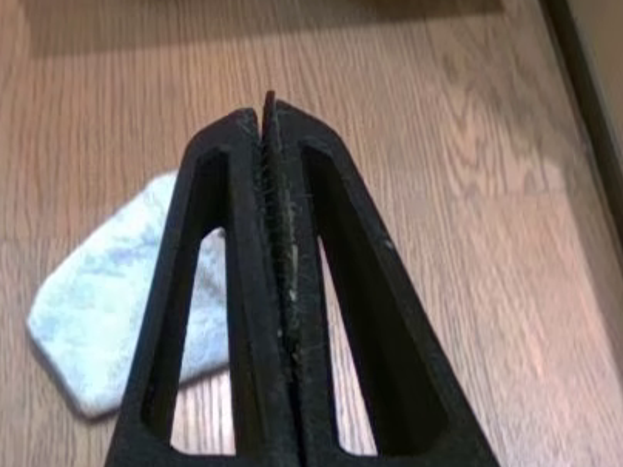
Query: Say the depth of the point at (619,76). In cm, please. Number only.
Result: 78.9
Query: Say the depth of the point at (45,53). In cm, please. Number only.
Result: 86.6
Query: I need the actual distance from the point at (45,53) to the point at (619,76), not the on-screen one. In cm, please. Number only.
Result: 48.1
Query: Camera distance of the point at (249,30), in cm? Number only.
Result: 88.4
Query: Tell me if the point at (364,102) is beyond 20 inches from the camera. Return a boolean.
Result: True
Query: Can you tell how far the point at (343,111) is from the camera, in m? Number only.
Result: 0.841
